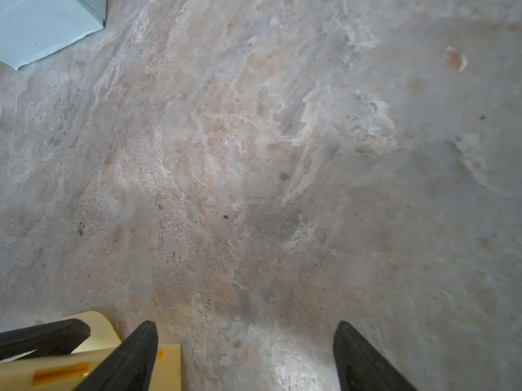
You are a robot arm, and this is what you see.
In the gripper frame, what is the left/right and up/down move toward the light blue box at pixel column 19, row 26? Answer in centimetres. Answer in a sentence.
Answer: It's 19.5 centimeters to the left and 13.2 centimeters up in the gripper's frame.
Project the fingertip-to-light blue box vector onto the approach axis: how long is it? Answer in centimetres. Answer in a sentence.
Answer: The light blue box is 19.0 centimeters ahead.
